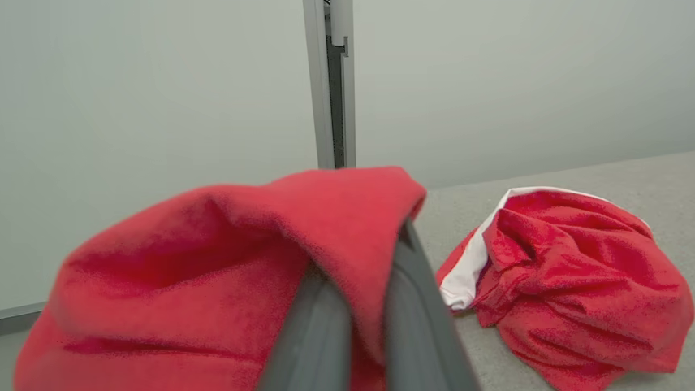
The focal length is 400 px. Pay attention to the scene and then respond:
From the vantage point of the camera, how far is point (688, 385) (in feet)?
0.86

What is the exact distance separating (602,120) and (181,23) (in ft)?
2.83

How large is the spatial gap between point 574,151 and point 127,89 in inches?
35.46

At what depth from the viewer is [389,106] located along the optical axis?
71.2 cm

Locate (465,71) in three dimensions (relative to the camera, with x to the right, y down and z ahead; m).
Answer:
(0.216, -0.229, 0.704)

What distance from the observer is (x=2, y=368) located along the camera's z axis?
0.74m

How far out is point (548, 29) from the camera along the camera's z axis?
0.69 meters

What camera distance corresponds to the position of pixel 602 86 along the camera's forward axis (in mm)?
794

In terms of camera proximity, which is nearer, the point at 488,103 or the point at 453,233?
the point at 453,233

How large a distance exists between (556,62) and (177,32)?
0.68m

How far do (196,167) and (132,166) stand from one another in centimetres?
9.6

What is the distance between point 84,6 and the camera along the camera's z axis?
525 millimetres

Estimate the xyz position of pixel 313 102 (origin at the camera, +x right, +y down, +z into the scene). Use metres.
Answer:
(-0.058, -0.160, 0.677)

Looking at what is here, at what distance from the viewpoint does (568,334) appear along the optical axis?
259 millimetres

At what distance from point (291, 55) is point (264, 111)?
10.4 cm

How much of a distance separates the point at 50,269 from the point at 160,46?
455 mm

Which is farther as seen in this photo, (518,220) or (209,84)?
(209,84)

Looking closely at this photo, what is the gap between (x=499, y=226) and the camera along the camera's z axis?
328 millimetres

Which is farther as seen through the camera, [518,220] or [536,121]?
[536,121]

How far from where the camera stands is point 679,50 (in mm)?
787

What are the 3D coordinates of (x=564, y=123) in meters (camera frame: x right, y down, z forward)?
(0.473, -0.157, 0.826)

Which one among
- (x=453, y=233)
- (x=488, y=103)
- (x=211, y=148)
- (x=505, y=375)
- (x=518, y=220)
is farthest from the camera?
(x=488, y=103)

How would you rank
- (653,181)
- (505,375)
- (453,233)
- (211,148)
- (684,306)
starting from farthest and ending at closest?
(211,148) > (653,181) > (453,233) > (505,375) > (684,306)
